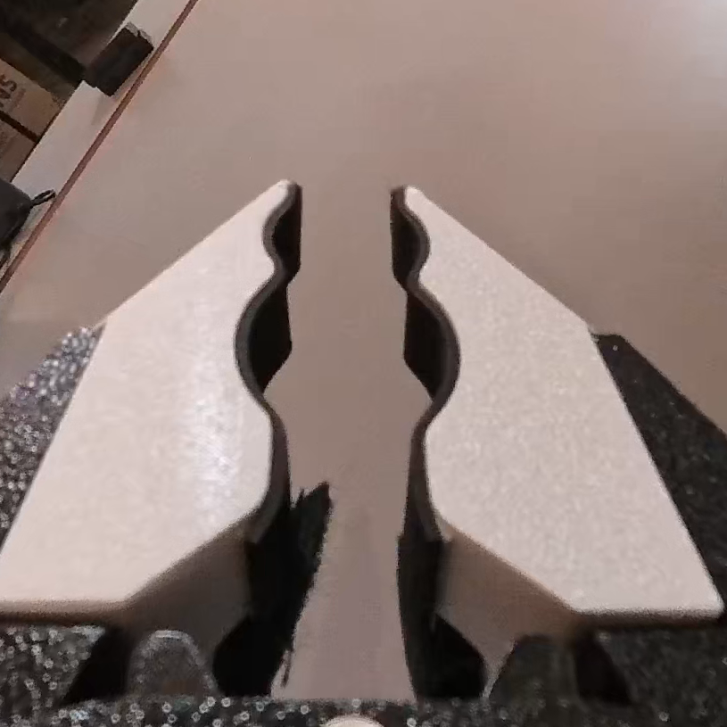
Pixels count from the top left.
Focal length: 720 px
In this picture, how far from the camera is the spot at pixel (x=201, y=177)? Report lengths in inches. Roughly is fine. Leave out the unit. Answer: 15
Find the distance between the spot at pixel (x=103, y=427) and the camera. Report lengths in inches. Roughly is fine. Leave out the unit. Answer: 3
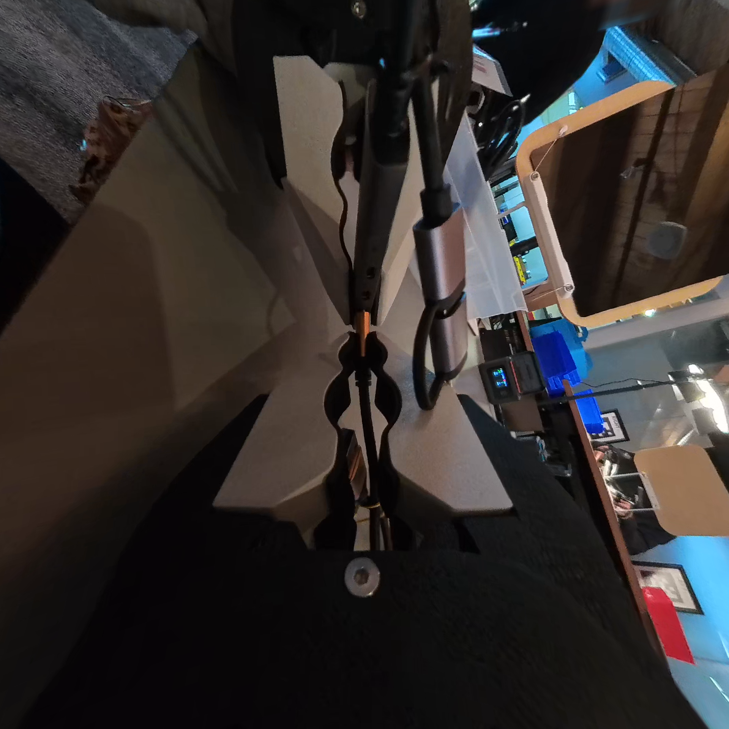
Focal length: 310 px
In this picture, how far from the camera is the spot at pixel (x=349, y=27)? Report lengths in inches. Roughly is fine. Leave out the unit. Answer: 4
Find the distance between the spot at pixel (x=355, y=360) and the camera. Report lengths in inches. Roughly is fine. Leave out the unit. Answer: 5
